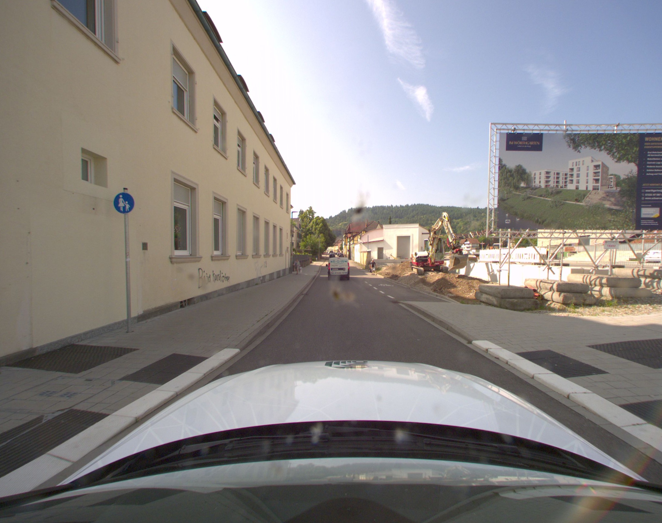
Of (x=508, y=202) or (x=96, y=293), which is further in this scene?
(x=508, y=202)

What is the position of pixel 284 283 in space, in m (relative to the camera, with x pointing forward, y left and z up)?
(16.87, 2.95, -1.37)

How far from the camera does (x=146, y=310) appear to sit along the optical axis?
643 cm

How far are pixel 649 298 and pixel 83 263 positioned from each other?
1370 centimetres

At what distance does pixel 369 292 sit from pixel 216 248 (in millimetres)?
7317

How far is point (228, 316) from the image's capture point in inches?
270

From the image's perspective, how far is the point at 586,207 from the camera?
794 cm

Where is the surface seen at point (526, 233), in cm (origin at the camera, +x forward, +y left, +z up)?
(846, -656, 92)

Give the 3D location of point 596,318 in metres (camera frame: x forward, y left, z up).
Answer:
(5.43, -5.78, -1.23)

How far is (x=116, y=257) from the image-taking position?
5.50 m

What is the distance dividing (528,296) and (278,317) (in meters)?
7.49

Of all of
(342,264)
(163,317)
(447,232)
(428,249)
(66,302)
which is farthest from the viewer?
(342,264)

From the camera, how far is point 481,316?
639 cm

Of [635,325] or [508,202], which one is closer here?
[635,325]

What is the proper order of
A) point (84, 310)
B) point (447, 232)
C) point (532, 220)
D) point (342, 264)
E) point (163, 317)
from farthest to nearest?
point (342, 264)
point (447, 232)
point (532, 220)
point (163, 317)
point (84, 310)

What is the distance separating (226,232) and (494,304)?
408 inches

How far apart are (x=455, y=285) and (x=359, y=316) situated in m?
9.36

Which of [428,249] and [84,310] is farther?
[428,249]

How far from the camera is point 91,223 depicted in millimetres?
4982

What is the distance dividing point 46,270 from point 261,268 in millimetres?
12023

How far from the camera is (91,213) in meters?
5.00

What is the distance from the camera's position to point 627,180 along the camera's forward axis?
7865mm

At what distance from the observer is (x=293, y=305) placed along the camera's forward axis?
941 centimetres
